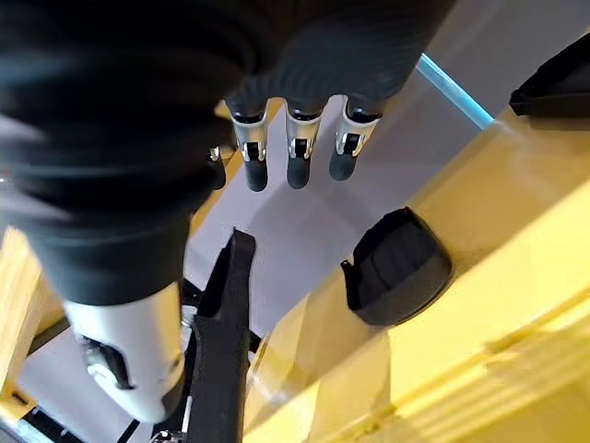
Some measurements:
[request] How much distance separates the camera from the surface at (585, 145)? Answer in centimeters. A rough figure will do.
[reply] 19 centimeters.
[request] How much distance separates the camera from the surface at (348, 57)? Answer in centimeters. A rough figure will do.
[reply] 7 centimeters.
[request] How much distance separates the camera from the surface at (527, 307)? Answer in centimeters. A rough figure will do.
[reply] 14 centimeters.
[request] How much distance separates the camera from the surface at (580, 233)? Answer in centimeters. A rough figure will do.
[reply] 14 centimeters.
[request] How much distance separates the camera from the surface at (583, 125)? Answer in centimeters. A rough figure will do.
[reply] 20 centimeters.
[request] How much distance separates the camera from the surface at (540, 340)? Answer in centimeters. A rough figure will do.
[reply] 13 centimeters.
